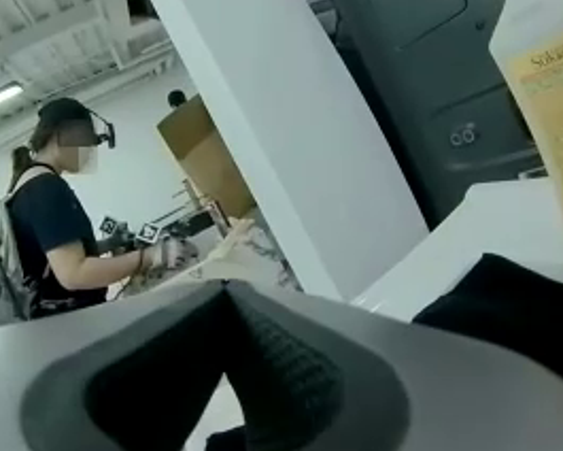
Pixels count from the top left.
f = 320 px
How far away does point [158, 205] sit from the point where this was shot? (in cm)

Looks like 356.2 centimetres.

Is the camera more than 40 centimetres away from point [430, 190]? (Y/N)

Y

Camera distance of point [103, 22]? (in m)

2.339 metres, roughly.

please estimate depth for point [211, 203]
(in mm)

I'd estimate 1050 millimetres.

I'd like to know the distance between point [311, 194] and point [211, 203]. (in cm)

Roughly 55.4 centimetres in a straight line.

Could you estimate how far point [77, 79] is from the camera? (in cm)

It's 307.5 centimetres away.

